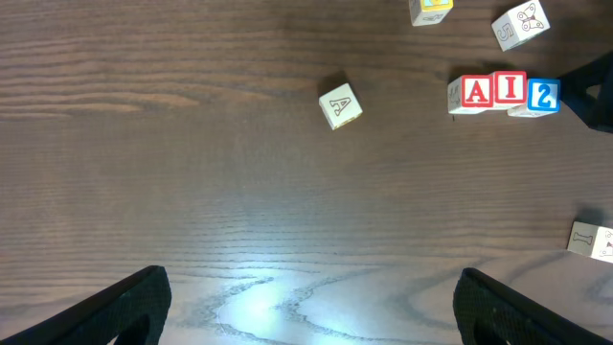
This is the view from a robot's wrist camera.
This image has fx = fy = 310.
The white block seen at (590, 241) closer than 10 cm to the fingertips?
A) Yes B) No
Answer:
B
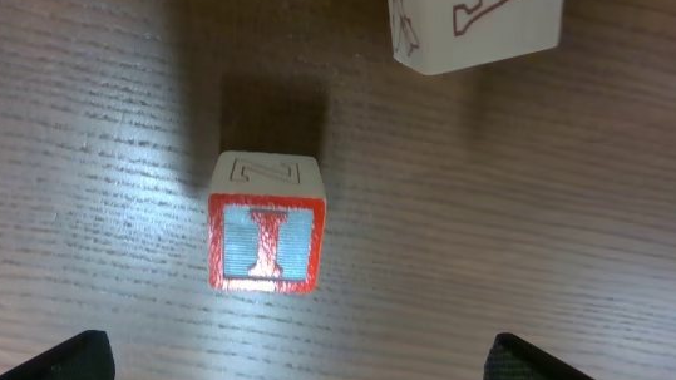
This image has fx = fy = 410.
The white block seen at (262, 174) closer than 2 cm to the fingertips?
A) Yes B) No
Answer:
B
